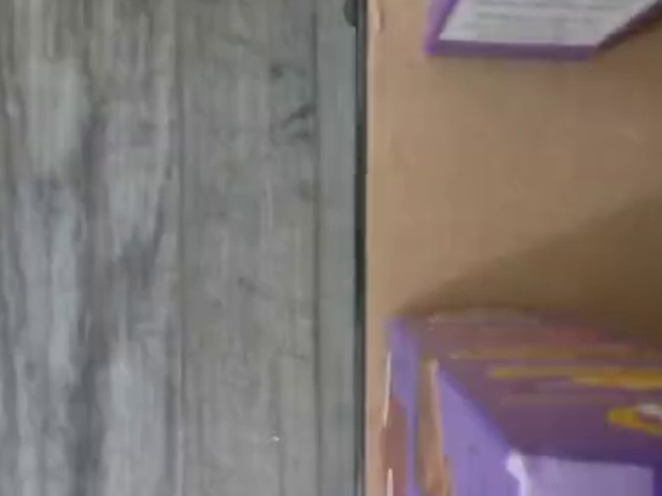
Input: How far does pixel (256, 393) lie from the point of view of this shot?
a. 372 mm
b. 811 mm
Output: a. 372 mm
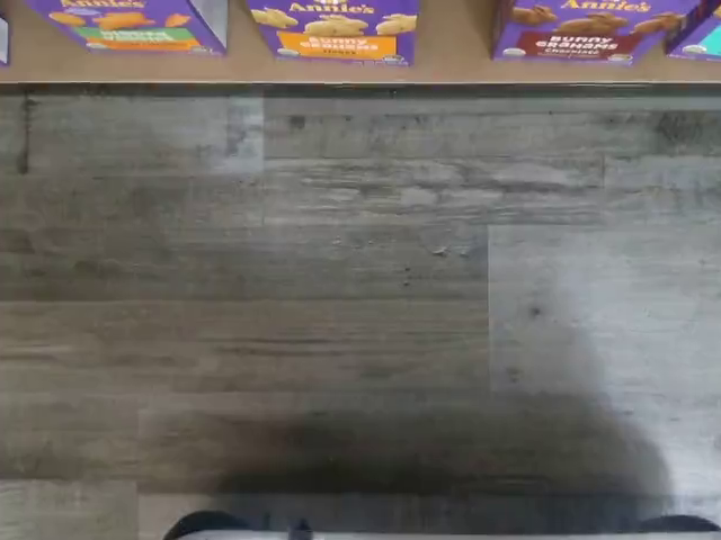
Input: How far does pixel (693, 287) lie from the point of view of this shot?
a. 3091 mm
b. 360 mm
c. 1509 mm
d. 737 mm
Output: d. 737 mm
